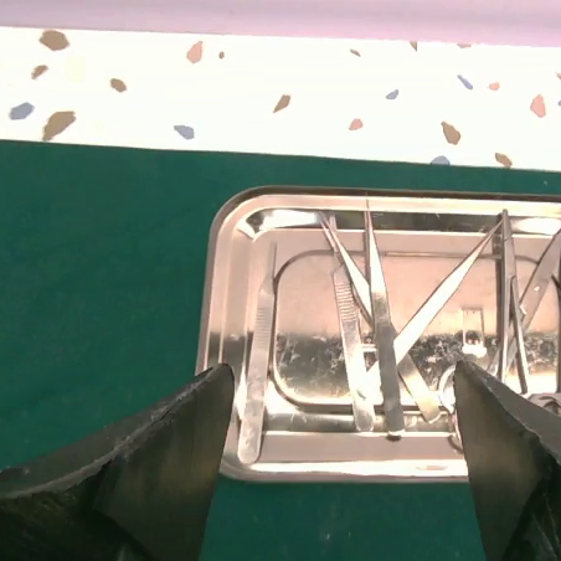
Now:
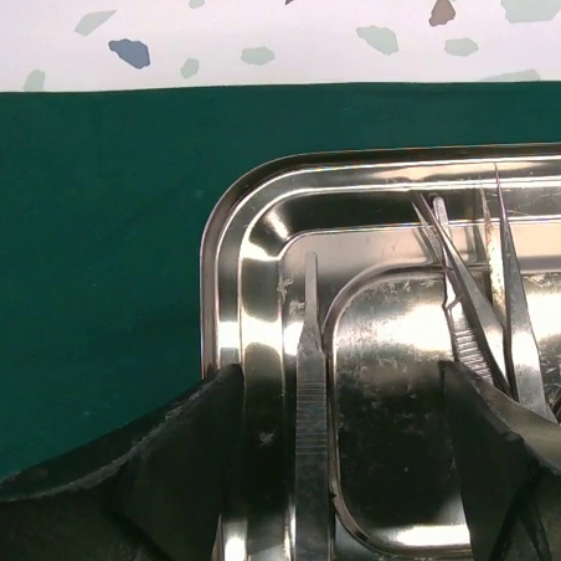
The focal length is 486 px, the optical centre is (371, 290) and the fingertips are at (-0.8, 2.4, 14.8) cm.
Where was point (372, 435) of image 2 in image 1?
[295, 339]
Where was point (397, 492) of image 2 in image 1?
[307, 371]
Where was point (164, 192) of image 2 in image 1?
[194, 202]
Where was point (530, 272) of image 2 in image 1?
[392, 257]
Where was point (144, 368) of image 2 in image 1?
[170, 294]
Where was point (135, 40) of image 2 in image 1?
[188, 125]
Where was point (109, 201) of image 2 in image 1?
[163, 205]
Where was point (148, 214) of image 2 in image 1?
[183, 212]
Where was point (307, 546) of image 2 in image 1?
[252, 398]
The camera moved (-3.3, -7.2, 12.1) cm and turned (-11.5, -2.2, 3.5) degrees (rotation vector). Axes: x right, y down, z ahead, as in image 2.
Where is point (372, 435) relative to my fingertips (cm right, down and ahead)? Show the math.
Same point in image 1: (295, 339)
Lens distortion: small
With the camera's turn undone = (295, 339) rotated by (11.5, 2.2, -3.5) degrees = (314, 245)
Disparity in y = 245 - 435 = -190 px
Pixels from centre = 245 - 290 = -45 px
Depth = (focal length * move down - pixels from centre * move ahead) / disparity = (486 * (-7.2) - (-45) * 12.1) / (-190) = (-3499.2 - (-544.5)) / (-190) = -2954.7 / (-190) = 15.6 cm
Right of the camera = (x - centre x) * depth / focal length = (372 - 371) * 15.6 / 486 = 0.0 cm
Down from the camera = (y - centre y) * depth / focal length = (435 - 290) * 15.6 / 486 = 4.7 cm
Offset = (right, down, depth) - fingertips = (0.0, 4.7, 15.6) - (-0.8, 2.4, 14.8) = (0.8, 2.3, 0.8) cm
Between the fingers? no
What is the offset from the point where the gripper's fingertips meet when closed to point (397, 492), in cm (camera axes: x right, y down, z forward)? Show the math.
Same point in image 1: (307, 371)
Lens distortion: small
With the camera's turn undone = (307, 371) rotated by (11.5, 2.2, -3.5) degrees = (329, 276)
Disparity in y = 276 - 492 = -216 px
Pixels from centre = 276 - 290 = -14 px
Depth = (focal length * move down - pixels from centre * move ahead) / disparity = (486 * (-7.2) - (-14) * 12.1) / (-216) = (-3499.2 - (-169.4)) / (-216) = -3329.8 / (-216) = 15.4 cm
Right of the camera = (x - centre x) * depth / focal length = (397 - 371) * 15.4 / 486 = 0.8 cm
Down from the camera = (y - centre y) * depth / focal length = (492 - 290) * 15.4 / 486 = 6.4 cm
Offset = (right, down, depth) - fingertips = (0.8, 6.4, 15.4) - (-0.8, 2.4, 14.8) = (1.6, 4.0, 0.6) cm
Between the fingers? no
